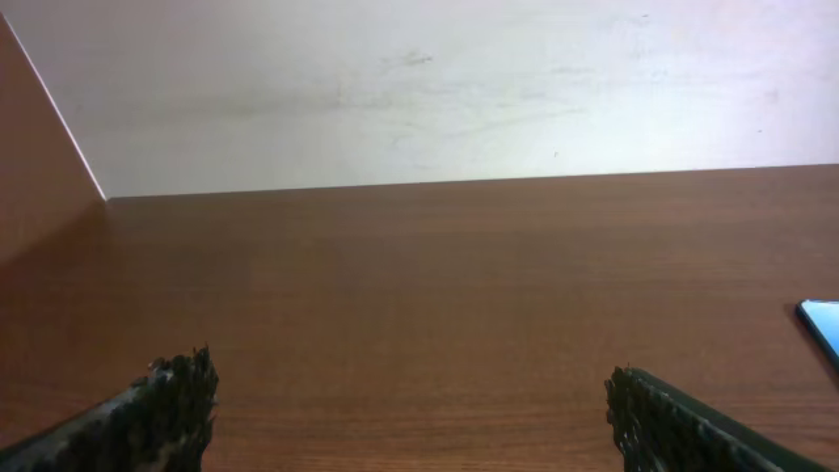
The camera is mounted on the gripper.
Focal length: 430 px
sideways offset the phone at <817, 312> vs gripper
Report lengths in millimetres. Use signs: + is left. -309
What's the along-axis gap between the gripper tips and the phone at <817, 312>? Report lengths in millimetres. 199
